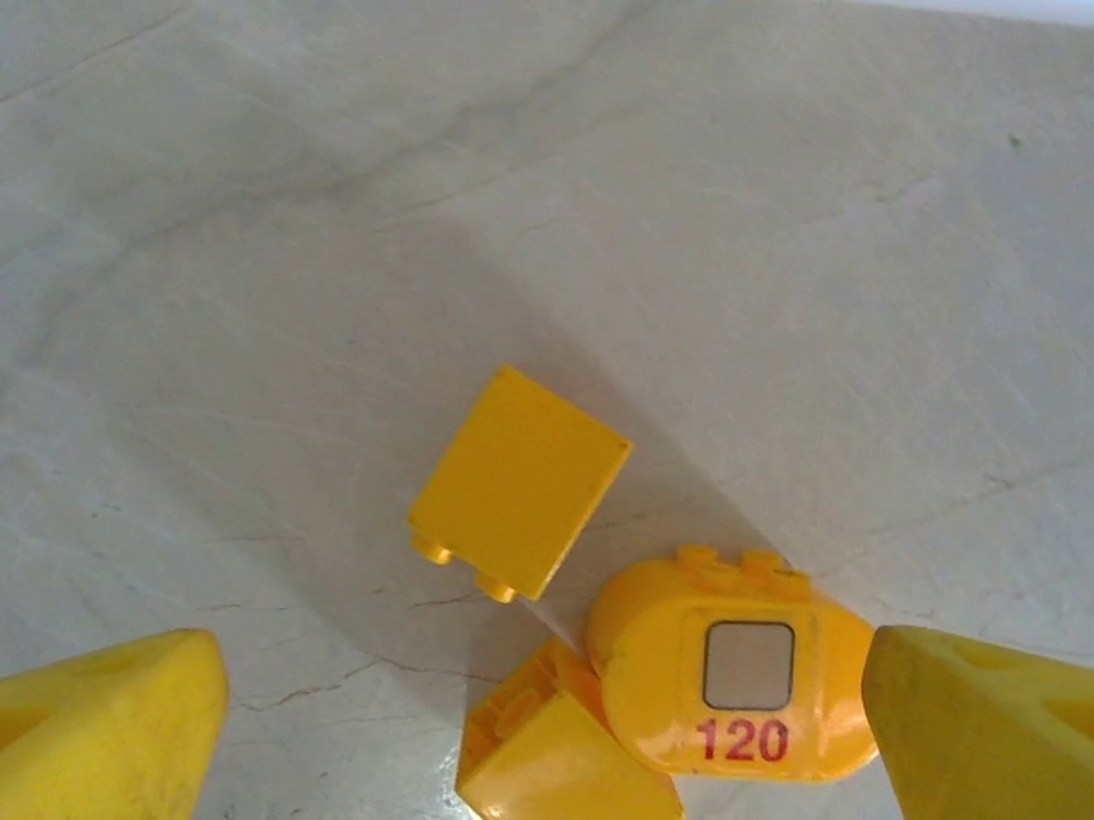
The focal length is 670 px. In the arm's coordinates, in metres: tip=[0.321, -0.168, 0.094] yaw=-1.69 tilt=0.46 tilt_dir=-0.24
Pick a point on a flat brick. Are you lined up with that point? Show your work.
Flat brick: pixel (518, 482)
Going straight down, the gripper lands at: (528, 586)
Gap right in the image ~ -0.002 m
Gap up in the image ~ 0.021 m
Image right, in the arm's axes = (cos(yaw), sin(yaw)) = (cos(-1.69), sin(-1.69)) = (-0.119, -0.993)
Image up, in the arm's axes = (-sin(yaw), cos(yaw)) = (0.993, -0.119)
Move = gap right * image right + gap up * image up = -0.002 * (-0.119, -0.993) + 0.021 * (0.993, -0.119) = (0.021, -0.001) m
New position = tip + move = (0.321, -0.168) + (0.021, -0.001) = (0.342, -0.169) m
Distance to move = sqrt(0.021**2 + (-0.001)**2) = 0.021 m
Lined up (within 0.02 m)? 0.021 >= 0.02, so no
